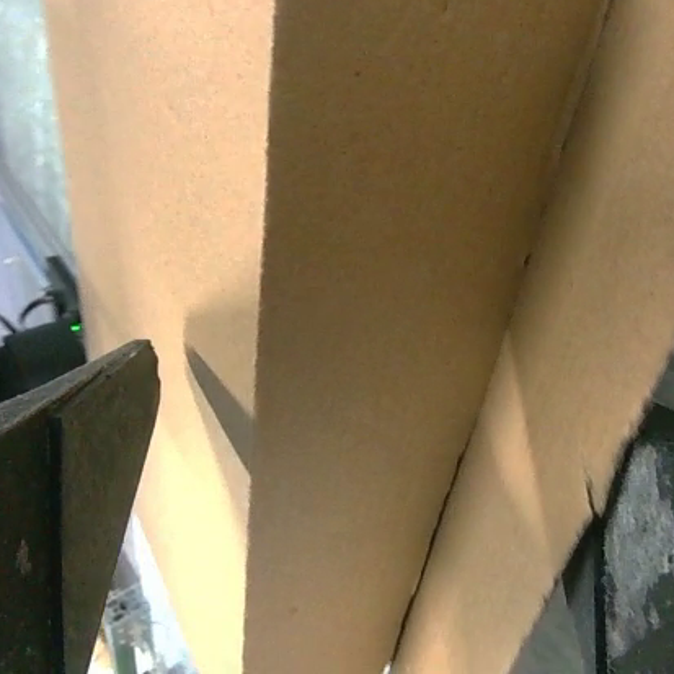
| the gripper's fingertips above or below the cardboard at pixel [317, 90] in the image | Below |
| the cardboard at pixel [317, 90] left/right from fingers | Left: 0.3 cm |
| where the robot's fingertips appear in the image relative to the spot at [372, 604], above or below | Above |
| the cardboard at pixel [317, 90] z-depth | 8.2 cm |
